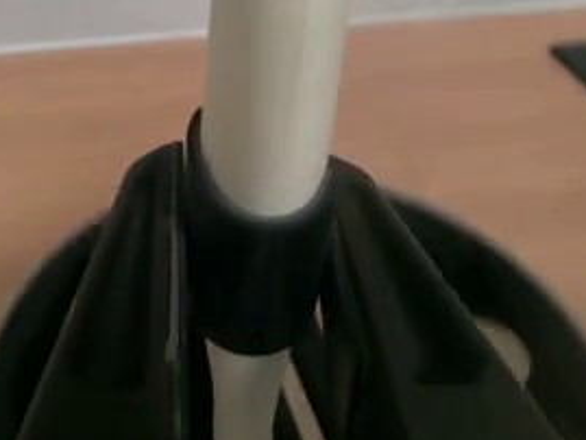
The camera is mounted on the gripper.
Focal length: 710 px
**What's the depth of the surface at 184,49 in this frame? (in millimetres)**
634 millimetres.

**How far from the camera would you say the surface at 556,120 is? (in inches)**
25.2 inches.

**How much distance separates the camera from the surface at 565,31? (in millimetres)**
777 millimetres.

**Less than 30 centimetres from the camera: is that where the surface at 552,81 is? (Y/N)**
N.

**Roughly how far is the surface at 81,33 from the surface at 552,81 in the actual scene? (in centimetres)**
44.2 centimetres.

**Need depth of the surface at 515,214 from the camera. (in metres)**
0.535 metres.

